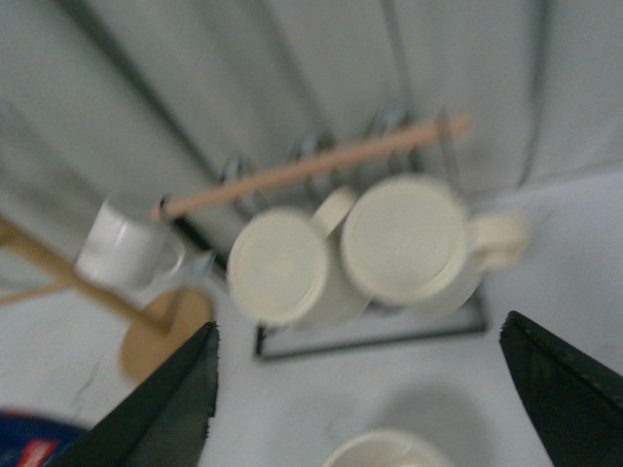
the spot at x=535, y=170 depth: 0.37m
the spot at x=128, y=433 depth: 0.06m
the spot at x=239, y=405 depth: 0.37m
